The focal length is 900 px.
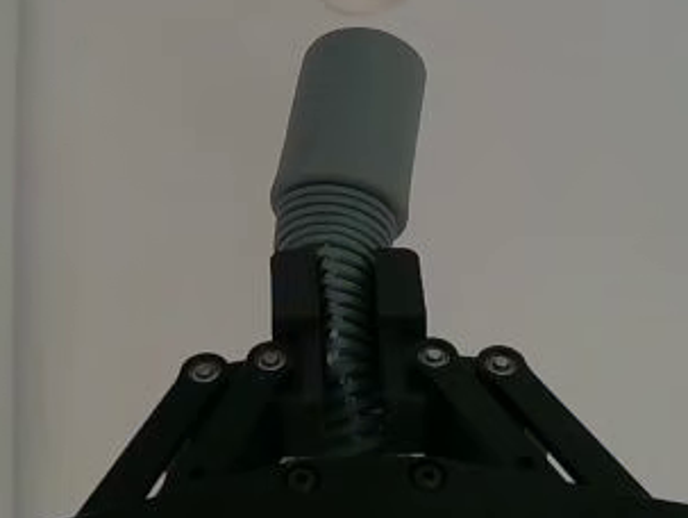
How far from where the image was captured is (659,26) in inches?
17.75

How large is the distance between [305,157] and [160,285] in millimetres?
309

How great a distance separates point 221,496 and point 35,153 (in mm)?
344

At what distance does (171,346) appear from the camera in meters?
0.46

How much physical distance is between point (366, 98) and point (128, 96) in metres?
0.34

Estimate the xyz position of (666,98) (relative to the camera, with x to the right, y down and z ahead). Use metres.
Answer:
(0.161, -0.081, 0.446)

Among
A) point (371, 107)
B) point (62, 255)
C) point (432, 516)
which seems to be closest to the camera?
point (432, 516)

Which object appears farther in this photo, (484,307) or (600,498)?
(484,307)

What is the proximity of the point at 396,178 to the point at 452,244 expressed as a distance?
0.26m

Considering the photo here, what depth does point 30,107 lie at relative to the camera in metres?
0.43

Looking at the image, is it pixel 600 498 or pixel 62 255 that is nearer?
pixel 600 498

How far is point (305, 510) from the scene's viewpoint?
0.12 meters

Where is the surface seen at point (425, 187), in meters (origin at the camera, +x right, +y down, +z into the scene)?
(0.041, -0.037, 0.448)

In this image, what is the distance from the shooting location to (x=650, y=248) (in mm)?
433

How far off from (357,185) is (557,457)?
63mm

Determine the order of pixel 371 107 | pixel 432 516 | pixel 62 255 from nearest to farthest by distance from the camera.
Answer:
pixel 432 516
pixel 371 107
pixel 62 255

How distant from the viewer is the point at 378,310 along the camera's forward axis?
0.16 metres

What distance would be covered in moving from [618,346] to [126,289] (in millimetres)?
248

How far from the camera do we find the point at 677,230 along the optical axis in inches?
17.07

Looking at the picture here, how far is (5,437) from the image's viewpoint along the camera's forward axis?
0.37 metres

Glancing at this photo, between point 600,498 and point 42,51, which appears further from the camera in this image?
point 42,51

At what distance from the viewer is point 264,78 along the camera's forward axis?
490 mm

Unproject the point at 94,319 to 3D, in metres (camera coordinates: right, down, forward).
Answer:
(-0.125, 0.029, 0.447)
